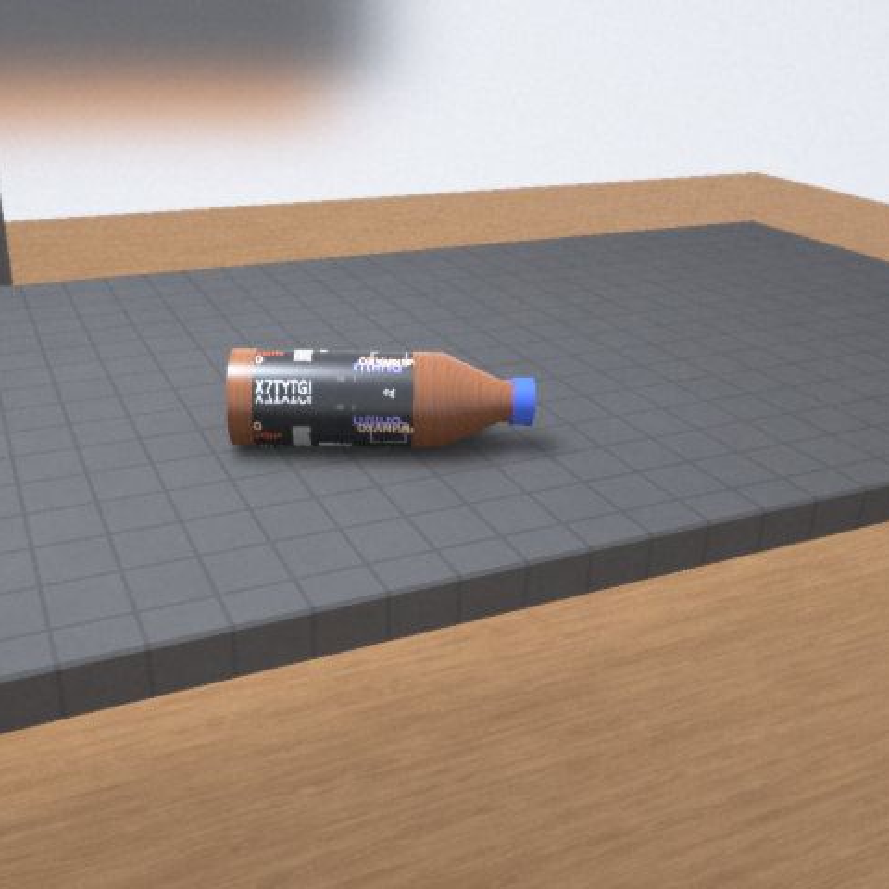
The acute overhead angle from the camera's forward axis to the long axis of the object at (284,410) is 86°.
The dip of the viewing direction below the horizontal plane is 25°.
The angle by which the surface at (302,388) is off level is 56°.
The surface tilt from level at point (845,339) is 0°.
